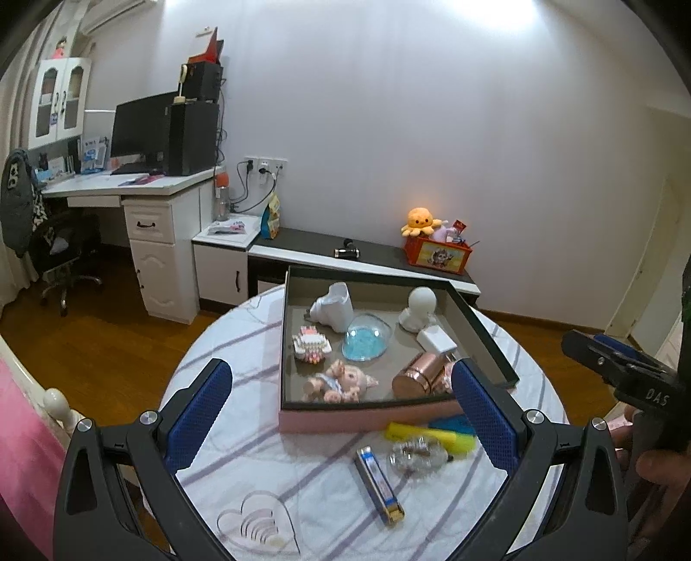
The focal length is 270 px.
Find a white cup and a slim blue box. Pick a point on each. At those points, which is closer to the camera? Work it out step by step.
White cup: at (334, 307), depth ≈ 33.6 cm
Slim blue box: at (379, 486), depth ≈ 17.9 cm
Compare the depths: 17.9 < 33.6
Answer: slim blue box
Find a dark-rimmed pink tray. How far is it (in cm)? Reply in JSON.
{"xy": [366, 420], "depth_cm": 23.1}
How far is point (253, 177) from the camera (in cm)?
131.8
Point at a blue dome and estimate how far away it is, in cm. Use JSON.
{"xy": [364, 340], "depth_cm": 35.5}
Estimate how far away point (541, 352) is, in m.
1.499
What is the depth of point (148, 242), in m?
0.962
